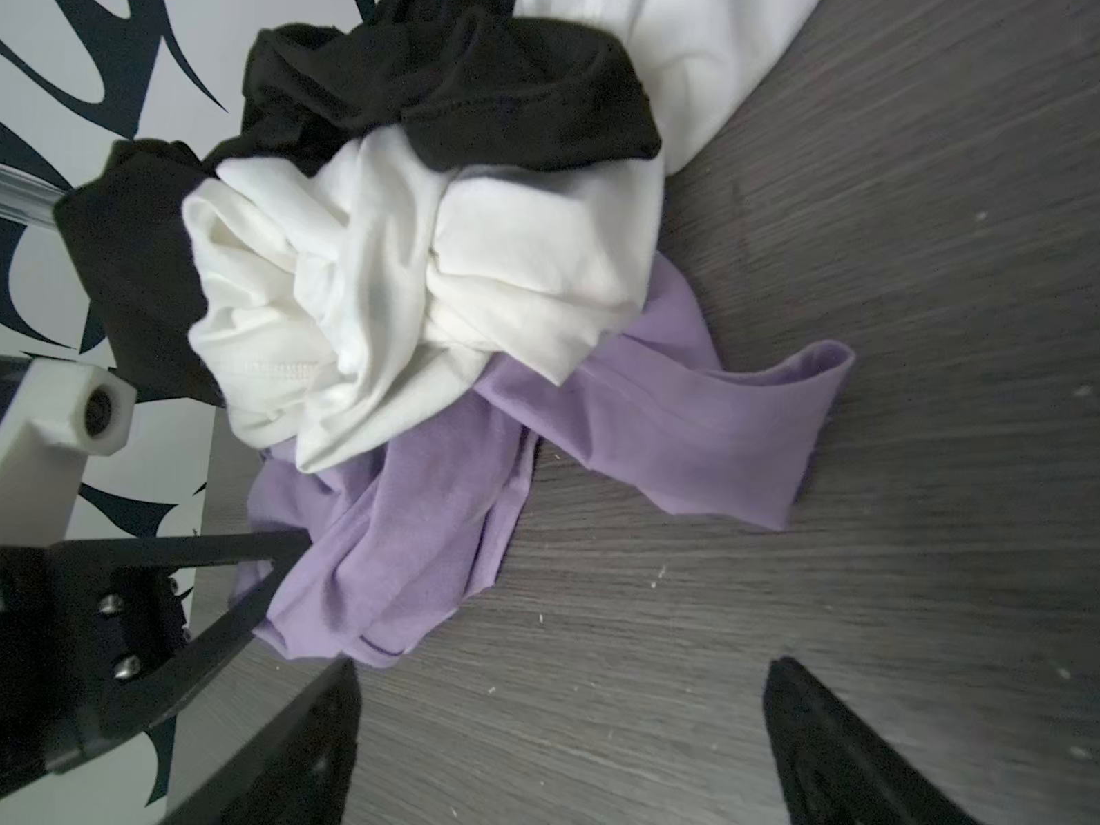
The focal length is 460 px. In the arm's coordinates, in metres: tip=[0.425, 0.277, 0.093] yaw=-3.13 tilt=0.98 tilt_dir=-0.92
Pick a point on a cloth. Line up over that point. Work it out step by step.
Cloth: pixel (649, 419)
Where the gripper would land: (715, 630)
Error right in the image ≈ -0.012 m
Error up in the image ≈ 0.064 m
Image right, in the arm's axes = (cos(yaw), sin(yaw)) = (cos(-3.13), sin(-3.13)) = (-1.000, -0.012)
Image up, in the arm's axes = (-sin(yaw), cos(yaw)) = (0.012, -1.000)
Move = error right × image right + error up × image up = -0.012 × (-1.000, -0.012) + 0.064 × (0.012, -1.000) = (0.013, -0.064) m
New position = tip + move = (0.425, 0.277) + (0.013, -0.064) = (0.438, 0.213) m
Distance to move = √(0.013² + (-0.064)²) = 0.065 m
Lined up before the move (within 0.02 m)? 0.065 ≥ 0.02, so no
